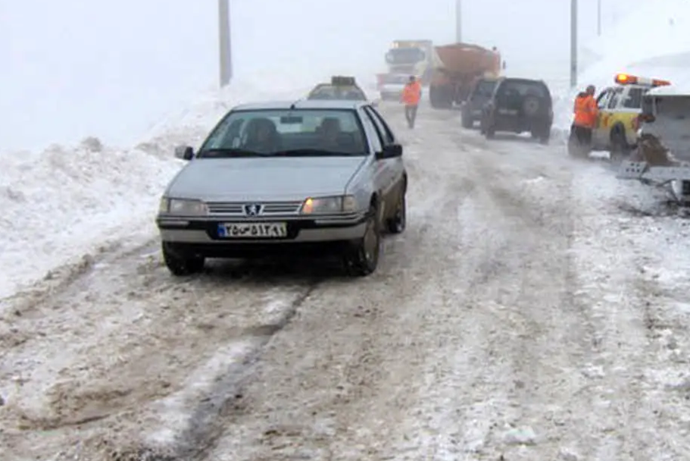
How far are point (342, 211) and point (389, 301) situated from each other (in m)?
0.86

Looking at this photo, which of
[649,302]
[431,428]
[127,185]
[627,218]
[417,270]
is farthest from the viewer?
[127,185]

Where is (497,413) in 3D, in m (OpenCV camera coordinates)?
(0.77, 0.93, 4.98)

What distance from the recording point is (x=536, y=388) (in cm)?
535

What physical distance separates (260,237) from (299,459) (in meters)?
3.46

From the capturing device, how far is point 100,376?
18.8 feet

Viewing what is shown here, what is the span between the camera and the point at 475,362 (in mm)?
5837

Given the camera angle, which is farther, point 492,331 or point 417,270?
point 417,270

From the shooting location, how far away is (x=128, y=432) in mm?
4771

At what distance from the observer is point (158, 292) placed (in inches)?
309

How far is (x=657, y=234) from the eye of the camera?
10.2m

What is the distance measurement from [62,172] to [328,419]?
8.81m

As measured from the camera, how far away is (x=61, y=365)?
19.5ft

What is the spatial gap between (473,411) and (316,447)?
2.93 ft

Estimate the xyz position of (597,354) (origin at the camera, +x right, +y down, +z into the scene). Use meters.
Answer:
(1.54, 0.75, 5.96)

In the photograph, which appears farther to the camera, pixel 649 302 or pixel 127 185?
pixel 127 185

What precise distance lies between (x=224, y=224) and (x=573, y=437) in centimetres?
388

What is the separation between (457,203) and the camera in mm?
12828

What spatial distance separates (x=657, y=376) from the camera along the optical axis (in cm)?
549

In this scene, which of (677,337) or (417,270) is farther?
(417,270)

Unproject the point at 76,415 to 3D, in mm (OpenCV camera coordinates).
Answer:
(-1376, 951, 5099)

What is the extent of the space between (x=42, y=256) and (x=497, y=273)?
14.1ft

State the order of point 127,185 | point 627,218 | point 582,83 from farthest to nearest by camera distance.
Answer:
point 582,83 → point 127,185 → point 627,218
